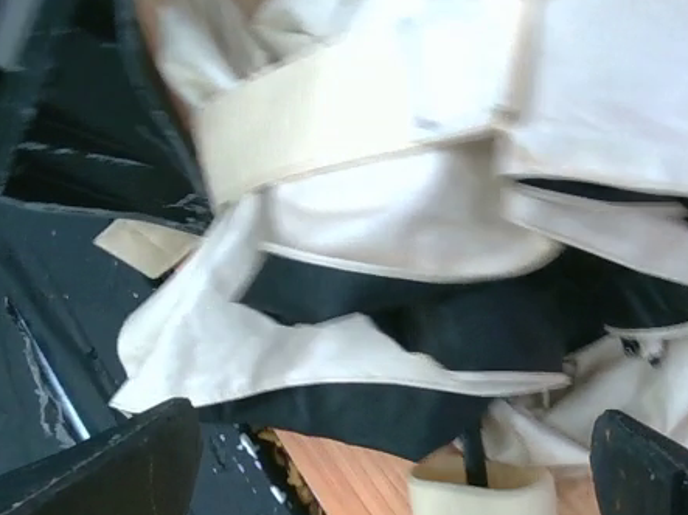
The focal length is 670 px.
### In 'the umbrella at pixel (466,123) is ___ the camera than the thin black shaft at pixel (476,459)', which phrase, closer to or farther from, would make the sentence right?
Closer to.

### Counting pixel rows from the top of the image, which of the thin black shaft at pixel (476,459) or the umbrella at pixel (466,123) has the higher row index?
The thin black shaft.

